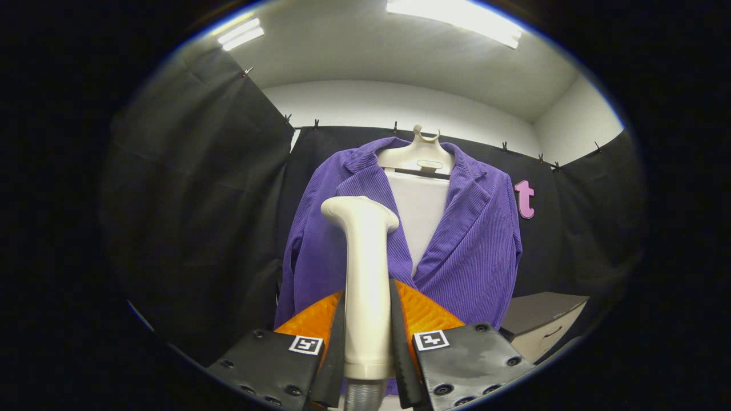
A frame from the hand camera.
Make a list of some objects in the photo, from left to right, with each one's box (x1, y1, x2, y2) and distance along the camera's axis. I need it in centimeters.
purple corduroy blazer: [275, 137, 522, 329]; 26.1 cm
white clothes hanger: [377, 124, 454, 175]; 36.0 cm

